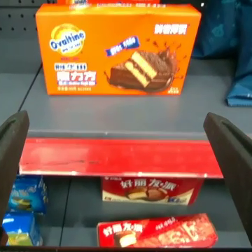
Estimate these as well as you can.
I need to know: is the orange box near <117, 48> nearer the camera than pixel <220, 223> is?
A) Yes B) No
A)
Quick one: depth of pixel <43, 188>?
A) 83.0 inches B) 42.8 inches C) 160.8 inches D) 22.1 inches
D)
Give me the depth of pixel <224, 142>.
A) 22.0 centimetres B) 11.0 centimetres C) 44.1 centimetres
B)
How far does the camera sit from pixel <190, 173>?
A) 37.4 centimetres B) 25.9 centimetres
B)
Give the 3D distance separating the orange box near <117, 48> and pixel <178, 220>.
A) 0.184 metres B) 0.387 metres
B)
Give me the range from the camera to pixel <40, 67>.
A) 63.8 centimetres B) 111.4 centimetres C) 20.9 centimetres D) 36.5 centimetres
D)
